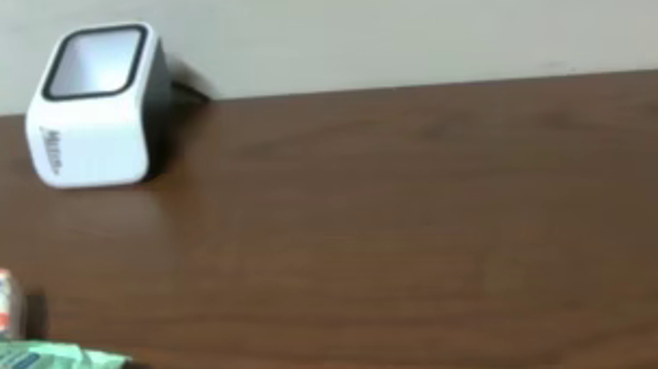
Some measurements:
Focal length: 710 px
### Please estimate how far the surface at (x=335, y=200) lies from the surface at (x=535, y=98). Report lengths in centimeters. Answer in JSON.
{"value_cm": 18.9}

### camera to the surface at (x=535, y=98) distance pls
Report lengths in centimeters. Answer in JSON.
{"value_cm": 53.4}

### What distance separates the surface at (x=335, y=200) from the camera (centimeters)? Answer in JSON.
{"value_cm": 44.8}

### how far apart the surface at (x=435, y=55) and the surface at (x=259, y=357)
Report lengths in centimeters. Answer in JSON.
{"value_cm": 32.2}

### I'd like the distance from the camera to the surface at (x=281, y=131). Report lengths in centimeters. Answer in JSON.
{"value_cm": 54.3}

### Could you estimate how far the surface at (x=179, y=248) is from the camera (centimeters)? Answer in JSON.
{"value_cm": 42.4}

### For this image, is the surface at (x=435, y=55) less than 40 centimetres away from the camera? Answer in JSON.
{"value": false}

